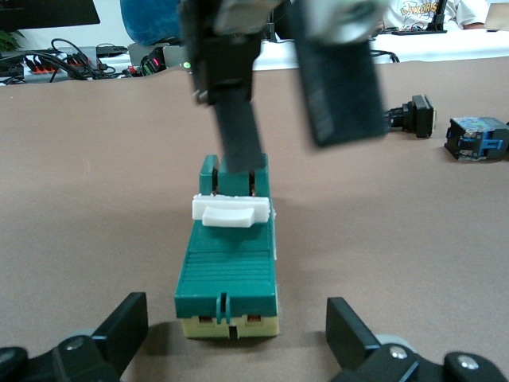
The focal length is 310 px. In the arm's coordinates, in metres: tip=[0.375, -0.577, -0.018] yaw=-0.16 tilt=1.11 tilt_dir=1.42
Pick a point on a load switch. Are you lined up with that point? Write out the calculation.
Load switch: pixel (230, 262)
Going straight down, the gripper lands at: (237, 311)
Gap right in the image ≈ 0.000 m
Gap up in the image ≈ -0.004 m
Image right, in the arm's axes = (cos(yaw), sin(yaw)) = (cos(-0.16), sin(-0.16)) = (0.987, -0.159)
Image up, in the arm's axes = (-sin(yaw), cos(yaw)) = (0.159, 0.987)
Move = gap right × image right + gap up × image up = 0.000 × (0.987, -0.159) + (-0.004) × (0.159, 0.987) = (-0.001, -0.004) m
Target = tip + move = (0.375, -0.577) + (-0.001, -0.004) = (0.374, -0.581) m
Distance to move = √((-0.001)² + (-0.004)²) = 0.004 m
Lined up (within 0.02 m)? 0.004 < 0.02, so yes
